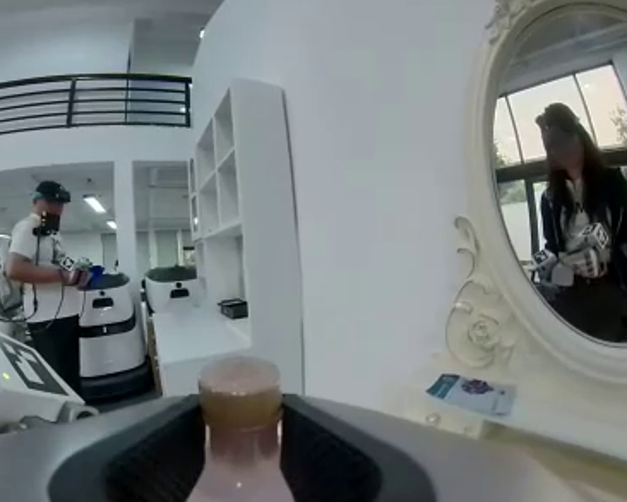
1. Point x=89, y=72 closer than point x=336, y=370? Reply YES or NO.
NO.
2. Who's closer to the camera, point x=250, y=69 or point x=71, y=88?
Point x=250, y=69.
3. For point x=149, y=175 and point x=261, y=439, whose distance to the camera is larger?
Point x=149, y=175.
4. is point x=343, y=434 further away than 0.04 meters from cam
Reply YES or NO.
YES.
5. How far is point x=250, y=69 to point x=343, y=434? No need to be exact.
1.8 meters.
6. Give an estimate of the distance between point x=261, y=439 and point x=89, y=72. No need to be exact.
4.5 meters.
